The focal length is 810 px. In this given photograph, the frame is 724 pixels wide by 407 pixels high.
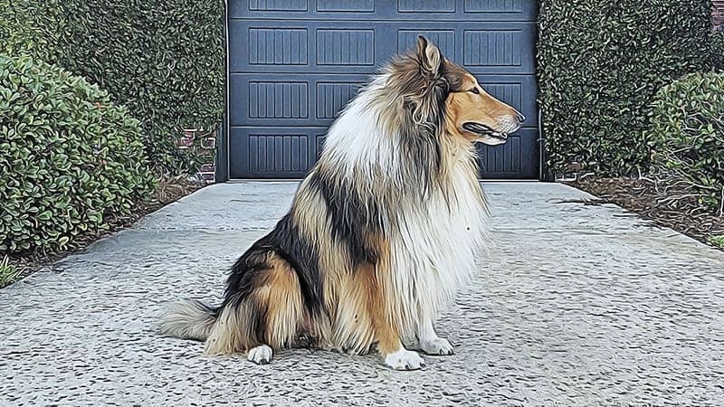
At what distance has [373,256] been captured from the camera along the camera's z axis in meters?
3.23

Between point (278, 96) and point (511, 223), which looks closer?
point (511, 223)

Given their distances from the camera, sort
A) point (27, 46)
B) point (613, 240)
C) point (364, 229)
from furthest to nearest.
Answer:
1. point (27, 46)
2. point (613, 240)
3. point (364, 229)

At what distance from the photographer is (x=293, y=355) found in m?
3.47

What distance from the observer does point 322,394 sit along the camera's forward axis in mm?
3021

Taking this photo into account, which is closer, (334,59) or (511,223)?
(511,223)

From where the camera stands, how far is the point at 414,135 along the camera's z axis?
10.5 ft

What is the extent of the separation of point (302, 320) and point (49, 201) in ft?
8.90

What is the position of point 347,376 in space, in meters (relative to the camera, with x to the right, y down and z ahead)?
(-0.06, 0.69, 3.21)

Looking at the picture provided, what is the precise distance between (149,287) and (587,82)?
6954mm

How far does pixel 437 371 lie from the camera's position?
3289mm

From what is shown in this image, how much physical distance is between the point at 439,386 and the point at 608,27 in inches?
308

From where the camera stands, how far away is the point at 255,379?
3.18 metres

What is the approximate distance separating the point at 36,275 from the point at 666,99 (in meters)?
5.95

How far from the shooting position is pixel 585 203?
847 cm

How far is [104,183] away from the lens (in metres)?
6.01

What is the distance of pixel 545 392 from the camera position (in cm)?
305

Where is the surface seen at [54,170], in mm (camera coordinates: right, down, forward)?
(-2064, -222, 5430)

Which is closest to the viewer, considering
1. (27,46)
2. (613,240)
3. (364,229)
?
(364,229)

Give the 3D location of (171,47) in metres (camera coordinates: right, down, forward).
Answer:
(-2.30, -1.88, 9.75)

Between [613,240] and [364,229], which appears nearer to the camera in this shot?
[364,229]

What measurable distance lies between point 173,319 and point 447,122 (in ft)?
5.26

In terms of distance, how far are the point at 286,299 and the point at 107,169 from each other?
3.36 meters
